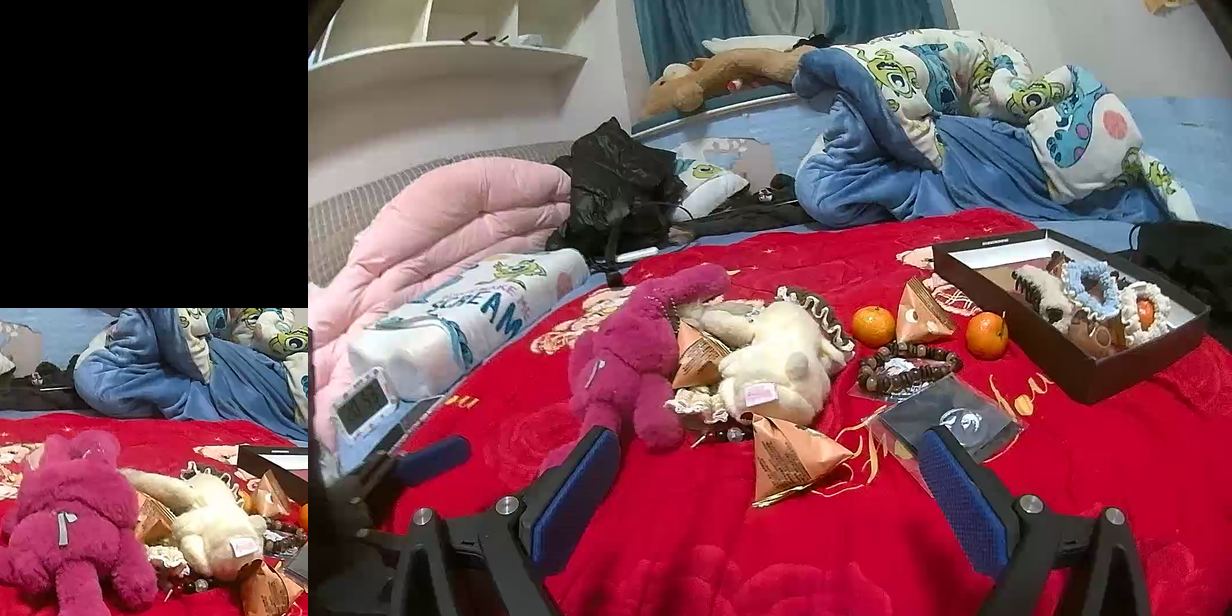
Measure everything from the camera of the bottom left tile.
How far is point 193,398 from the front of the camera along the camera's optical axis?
0.984 metres

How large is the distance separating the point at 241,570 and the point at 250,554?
1.3 cm

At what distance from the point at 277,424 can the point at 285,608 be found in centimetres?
88.0

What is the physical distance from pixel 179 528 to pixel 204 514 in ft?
0.070

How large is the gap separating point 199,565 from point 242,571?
0.031m

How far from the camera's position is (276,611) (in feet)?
0.621

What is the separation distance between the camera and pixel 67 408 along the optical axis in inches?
41.14

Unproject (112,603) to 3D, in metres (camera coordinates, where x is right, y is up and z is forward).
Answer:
(-0.026, -0.092, 0.199)

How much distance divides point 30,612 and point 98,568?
0.051 meters

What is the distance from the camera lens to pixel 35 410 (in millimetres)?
1013

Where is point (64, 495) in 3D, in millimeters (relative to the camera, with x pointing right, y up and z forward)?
(-60, -22, 214)

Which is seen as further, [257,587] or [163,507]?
[163,507]

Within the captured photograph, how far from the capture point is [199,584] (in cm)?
22.6

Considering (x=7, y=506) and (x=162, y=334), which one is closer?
(x=7, y=506)

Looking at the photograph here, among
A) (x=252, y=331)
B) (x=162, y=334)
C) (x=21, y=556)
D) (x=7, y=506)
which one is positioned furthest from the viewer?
(x=252, y=331)

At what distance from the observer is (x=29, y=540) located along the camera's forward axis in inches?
7.65

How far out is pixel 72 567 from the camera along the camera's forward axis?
7.22 inches

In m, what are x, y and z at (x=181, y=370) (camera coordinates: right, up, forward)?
(0.092, 0.288, 1.006)

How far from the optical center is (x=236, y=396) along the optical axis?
1002 mm

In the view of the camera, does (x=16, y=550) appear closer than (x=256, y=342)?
Yes

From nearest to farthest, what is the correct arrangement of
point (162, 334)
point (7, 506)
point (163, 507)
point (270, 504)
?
point (163, 507) → point (7, 506) → point (270, 504) → point (162, 334)

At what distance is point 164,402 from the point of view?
95.3cm

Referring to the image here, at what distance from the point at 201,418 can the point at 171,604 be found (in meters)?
0.798
